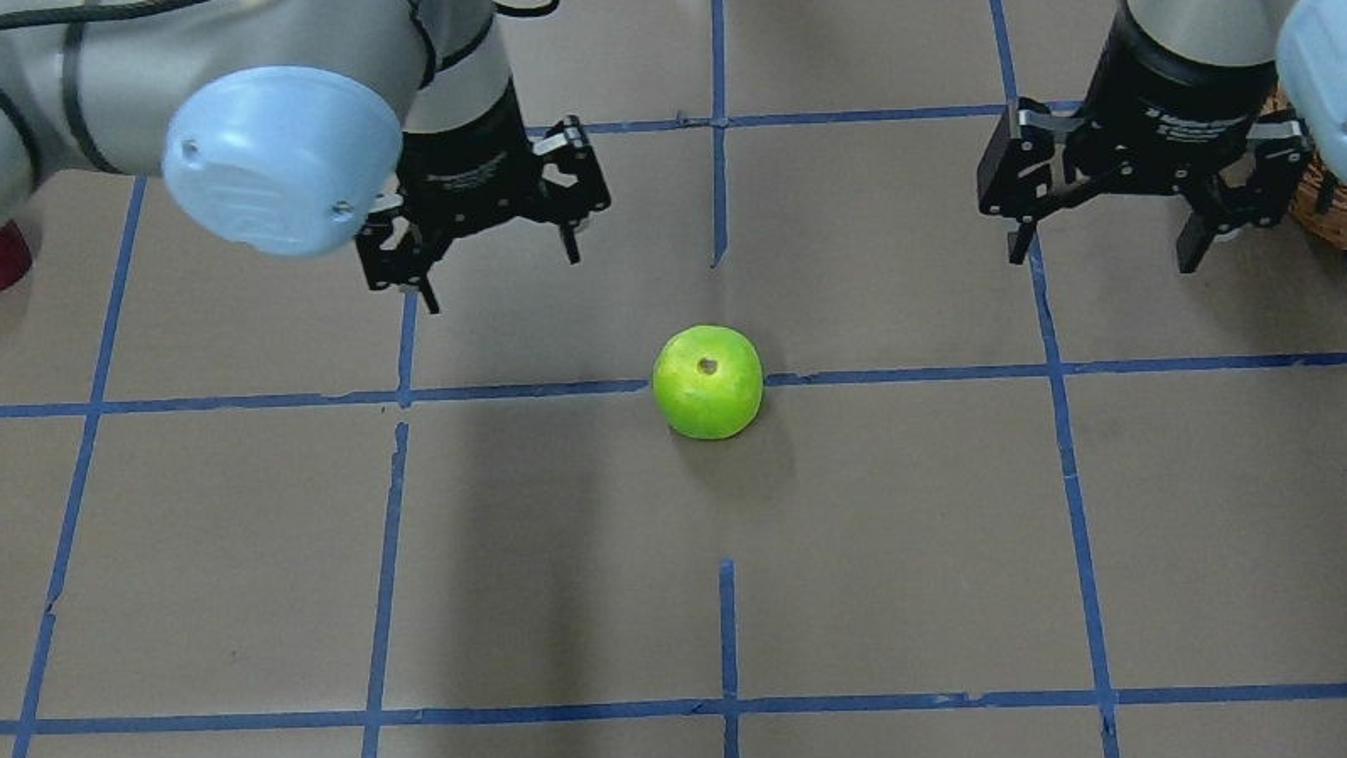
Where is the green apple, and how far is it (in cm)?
(708, 382), 81.8 cm
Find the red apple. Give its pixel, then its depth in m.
(5, 259), 0.949 m
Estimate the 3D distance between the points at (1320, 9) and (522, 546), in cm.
62.1
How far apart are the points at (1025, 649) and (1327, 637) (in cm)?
19.9
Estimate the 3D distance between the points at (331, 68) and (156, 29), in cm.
6.7
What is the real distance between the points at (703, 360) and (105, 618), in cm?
46.0
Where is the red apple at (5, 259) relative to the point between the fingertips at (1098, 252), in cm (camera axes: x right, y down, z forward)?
-77.7, -3.2, 29.8
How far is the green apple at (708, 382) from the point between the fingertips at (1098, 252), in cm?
28.0
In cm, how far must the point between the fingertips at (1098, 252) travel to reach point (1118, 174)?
9.1
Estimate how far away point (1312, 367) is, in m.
0.863
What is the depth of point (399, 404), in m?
0.892
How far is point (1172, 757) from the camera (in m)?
0.756
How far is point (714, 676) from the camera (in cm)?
79.4
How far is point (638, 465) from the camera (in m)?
0.858
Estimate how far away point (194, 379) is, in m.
0.909
